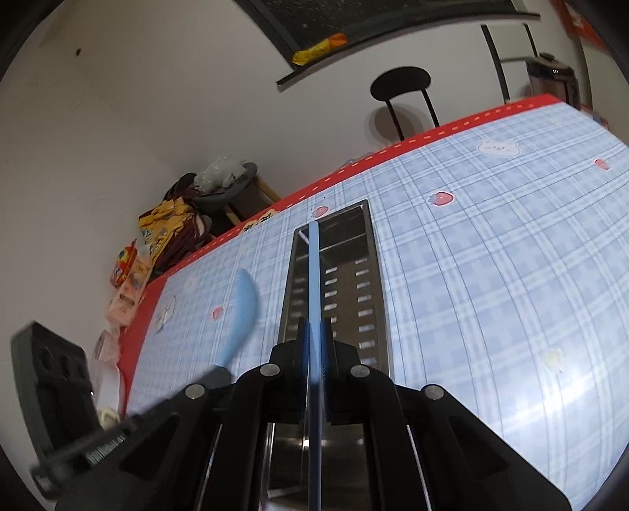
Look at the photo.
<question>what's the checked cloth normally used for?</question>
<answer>covering and protecting a table</answer>
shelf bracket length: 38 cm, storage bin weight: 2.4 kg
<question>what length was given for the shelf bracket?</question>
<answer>38 cm</answer>
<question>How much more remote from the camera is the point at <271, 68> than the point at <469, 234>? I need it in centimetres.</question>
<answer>roughly 58.5 centimeters</answer>
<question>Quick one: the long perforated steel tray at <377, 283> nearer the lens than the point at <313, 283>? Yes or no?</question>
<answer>no</answer>
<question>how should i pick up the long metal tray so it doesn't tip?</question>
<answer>grip it firmly and keep it level</answer>
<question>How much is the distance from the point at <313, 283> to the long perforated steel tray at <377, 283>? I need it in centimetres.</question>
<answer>roughly 9.5 centimeters</answer>
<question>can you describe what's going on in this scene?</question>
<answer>a black gripper is reaching over a table with a blue and white checked cover and a red dotted border. a long metal tray with slots and a light blue utensil are on the table. behind it are dark seats, a pile of bags and other items, and a pale wall.</answer>
